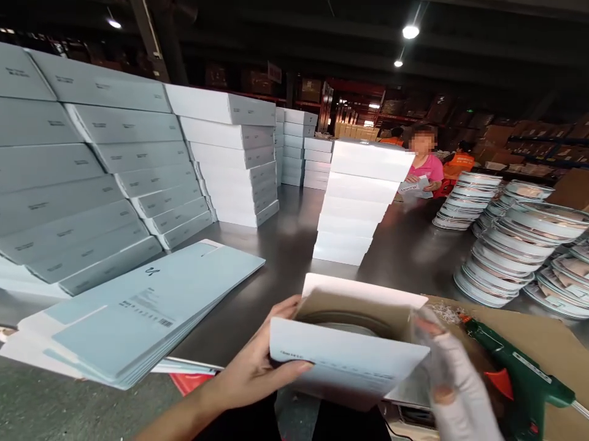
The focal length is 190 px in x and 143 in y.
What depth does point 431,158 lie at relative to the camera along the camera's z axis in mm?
1173

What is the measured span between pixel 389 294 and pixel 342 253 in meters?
0.314

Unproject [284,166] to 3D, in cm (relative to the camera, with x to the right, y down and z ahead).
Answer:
(-4.6, -37.8, 108.3)

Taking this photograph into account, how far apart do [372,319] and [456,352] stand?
0.102 metres

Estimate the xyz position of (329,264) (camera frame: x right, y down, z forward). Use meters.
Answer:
(0.100, 0.166, 0.548)

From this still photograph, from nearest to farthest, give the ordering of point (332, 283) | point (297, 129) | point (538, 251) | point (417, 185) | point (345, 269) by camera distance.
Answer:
point (332, 283), point (538, 251), point (345, 269), point (297, 129), point (417, 185)

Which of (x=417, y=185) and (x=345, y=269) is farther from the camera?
(x=417, y=185)

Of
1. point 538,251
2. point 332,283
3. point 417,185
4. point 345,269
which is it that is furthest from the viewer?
point 417,185

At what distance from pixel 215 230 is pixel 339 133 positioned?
3759 millimetres

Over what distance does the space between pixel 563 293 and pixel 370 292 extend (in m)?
0.609

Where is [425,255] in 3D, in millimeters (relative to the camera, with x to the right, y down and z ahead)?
(636, 234, 841)

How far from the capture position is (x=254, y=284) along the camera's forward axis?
84.6 cm

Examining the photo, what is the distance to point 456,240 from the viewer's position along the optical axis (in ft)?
2.595

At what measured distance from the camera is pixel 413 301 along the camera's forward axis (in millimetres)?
186

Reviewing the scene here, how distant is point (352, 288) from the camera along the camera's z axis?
0.678 ft

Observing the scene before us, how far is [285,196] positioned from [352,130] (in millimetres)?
3197

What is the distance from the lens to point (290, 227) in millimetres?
1373

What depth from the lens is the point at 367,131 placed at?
341.8cm

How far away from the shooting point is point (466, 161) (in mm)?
2526

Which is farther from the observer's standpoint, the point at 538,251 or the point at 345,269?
the point at 345,269

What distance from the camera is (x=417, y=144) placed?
3.629ft

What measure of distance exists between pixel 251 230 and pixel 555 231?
0.795 metres
